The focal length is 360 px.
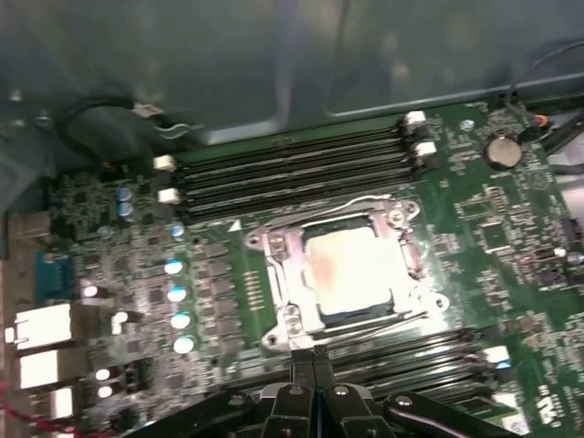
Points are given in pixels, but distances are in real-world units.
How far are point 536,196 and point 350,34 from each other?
0.15 meters

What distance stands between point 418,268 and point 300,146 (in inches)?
3.88

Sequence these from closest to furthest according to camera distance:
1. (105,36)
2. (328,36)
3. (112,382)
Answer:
(105,36), (328,36), (112,382)

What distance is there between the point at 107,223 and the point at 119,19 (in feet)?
0.38

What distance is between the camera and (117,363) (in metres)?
0.19

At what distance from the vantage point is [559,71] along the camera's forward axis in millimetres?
225

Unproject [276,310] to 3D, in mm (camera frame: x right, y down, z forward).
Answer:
(-7, 47, 195)

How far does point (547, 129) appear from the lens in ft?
0.70

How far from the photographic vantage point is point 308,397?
0.10 meters

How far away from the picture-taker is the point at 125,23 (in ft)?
0.43

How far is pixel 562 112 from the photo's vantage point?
25.2 cm

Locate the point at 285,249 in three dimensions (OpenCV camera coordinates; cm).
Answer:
(-0.3, 1.5, 20.2)

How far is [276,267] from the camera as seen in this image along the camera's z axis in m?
0.20

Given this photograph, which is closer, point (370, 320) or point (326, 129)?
point (370, 320)

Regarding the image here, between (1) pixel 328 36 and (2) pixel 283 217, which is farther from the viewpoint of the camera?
(2) pixel 283 217

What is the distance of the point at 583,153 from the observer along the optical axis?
0.25 m

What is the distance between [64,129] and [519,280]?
25.1 cm
